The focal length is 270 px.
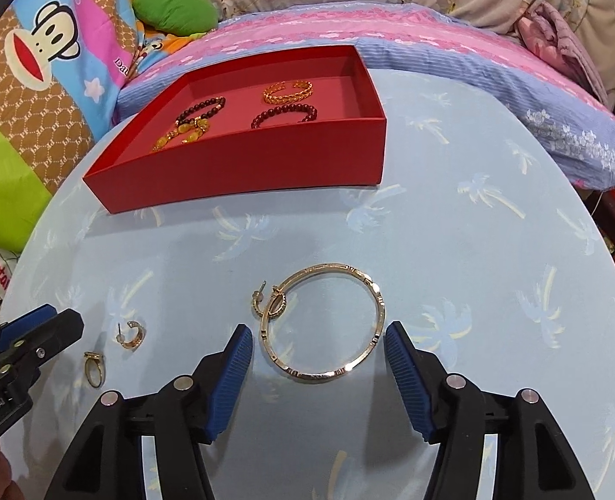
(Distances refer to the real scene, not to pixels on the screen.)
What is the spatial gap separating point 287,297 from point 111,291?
0.13 metres

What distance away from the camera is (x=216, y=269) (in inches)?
6.03

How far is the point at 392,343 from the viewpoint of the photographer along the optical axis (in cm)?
10.5

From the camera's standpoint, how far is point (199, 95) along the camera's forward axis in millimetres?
331

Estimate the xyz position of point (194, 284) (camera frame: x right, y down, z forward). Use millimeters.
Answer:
(-67, 20, 149)

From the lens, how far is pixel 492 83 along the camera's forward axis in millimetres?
312

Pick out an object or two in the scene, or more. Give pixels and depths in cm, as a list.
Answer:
- bench (470,240): 14.2 cm

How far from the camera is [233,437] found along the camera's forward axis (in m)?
0.10

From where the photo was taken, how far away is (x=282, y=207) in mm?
173

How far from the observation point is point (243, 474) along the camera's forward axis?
8.8 centimetres

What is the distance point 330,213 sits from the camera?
166 millimetres

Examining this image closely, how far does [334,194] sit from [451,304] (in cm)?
10.0

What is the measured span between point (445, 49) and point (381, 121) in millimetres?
406

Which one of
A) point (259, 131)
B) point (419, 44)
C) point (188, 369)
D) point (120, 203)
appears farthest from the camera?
point (419, 44)

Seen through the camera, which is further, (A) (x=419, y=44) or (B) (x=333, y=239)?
(A) (x=419, y=44)

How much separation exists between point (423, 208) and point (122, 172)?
0.21 meters

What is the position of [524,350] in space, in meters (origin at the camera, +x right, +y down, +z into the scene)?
(0.112, 0.051, 0.099)

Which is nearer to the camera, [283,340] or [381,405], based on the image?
[381,405]
